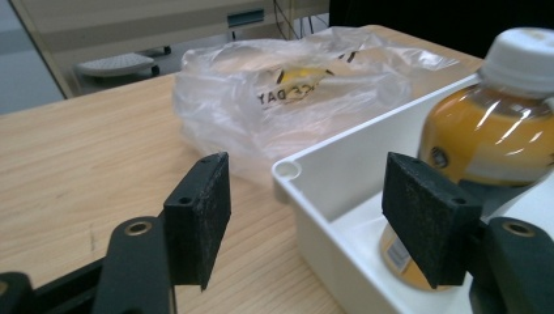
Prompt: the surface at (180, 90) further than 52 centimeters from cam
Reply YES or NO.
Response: NO.

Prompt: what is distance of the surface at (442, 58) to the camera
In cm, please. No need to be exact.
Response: Roughly 33 centimeters.

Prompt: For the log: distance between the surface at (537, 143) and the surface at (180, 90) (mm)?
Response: Roughly 243 millimeters.

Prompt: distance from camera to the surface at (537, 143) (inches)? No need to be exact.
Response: Roughly 5 inches.

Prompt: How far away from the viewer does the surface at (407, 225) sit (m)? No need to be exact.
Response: Roughly 0.09 meters.

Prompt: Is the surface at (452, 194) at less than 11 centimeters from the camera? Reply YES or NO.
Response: YES.

